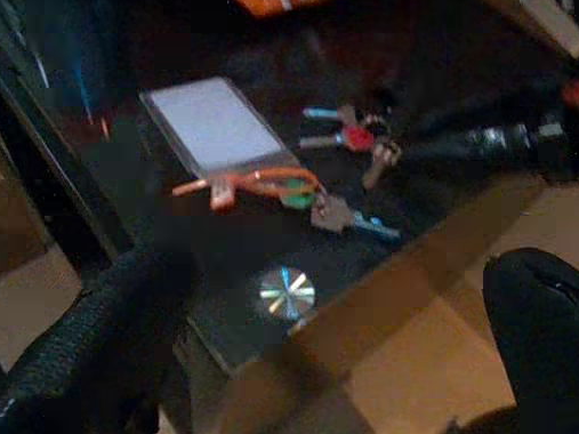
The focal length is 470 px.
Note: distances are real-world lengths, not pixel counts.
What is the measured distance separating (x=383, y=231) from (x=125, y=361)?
0.226 meters

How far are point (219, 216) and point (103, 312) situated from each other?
213mm

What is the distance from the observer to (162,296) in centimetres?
8.5

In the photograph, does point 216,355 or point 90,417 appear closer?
point 90,417

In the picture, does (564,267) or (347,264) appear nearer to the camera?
(564,267)

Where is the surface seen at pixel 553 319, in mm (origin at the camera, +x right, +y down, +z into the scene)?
(43, 17, 73)

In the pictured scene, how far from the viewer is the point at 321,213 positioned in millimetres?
280

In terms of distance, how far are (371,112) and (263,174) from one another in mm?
103

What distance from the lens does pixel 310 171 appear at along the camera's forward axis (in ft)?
0.978

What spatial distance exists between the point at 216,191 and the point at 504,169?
0.545ft

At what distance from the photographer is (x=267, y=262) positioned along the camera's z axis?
26.9 centimetres

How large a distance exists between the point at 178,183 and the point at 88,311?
23.1 cm

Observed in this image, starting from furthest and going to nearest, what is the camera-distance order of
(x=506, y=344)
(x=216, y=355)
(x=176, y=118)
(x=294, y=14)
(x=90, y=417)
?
1. (x=294, y=14)
2. (x=176, y=118)
3. (x=216, y=355)
4. (x=506, y=344)
5. (x=90, y=417)

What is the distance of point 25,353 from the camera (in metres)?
0.063

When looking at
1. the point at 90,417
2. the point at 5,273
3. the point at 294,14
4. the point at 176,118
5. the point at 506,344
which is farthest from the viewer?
the point at 5,273

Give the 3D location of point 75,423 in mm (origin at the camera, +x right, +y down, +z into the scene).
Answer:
(-28, 27, 60)

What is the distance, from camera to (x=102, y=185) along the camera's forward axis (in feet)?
0.958

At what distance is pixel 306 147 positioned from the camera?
0.315m

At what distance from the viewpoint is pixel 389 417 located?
0.757 meters

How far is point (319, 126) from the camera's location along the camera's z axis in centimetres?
32.8

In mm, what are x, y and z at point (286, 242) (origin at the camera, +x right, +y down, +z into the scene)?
(-2, 16, 276)

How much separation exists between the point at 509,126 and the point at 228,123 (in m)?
0.176

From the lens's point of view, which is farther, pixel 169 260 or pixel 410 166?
pixel 410 166
